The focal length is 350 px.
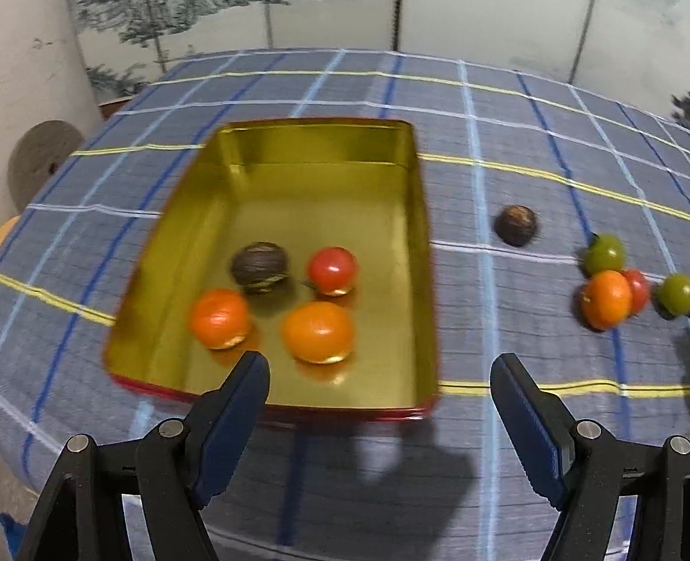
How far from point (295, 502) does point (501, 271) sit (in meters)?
0.205

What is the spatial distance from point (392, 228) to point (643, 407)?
23.5cm

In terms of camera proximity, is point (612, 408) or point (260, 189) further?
point (260, 189)

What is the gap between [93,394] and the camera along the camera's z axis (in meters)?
0.193

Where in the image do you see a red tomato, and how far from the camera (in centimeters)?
(332, 269), 21.5 centimeters

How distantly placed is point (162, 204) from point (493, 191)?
0.311m

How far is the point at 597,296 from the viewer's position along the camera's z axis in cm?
18.9

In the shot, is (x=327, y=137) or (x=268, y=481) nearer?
(x=268, y=481)

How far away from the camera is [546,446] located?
65 millimetres

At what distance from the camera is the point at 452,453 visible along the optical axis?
17.1 centimetres

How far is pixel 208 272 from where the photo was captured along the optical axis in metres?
0.250

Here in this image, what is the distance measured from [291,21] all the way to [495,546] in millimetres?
1244

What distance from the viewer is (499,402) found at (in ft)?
0.315

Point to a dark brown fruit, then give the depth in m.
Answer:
[261,266], 0.219 m

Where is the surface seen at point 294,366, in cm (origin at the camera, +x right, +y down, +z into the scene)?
(-3.1, 5.2, 20.7)

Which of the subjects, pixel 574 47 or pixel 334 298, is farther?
pixel 574 47

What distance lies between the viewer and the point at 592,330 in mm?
204

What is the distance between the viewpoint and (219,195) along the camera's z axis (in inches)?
11.71

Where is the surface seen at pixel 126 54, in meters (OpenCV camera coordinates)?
(-0.965, -0.929, 1.056)

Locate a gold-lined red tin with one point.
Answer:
(314, 126)
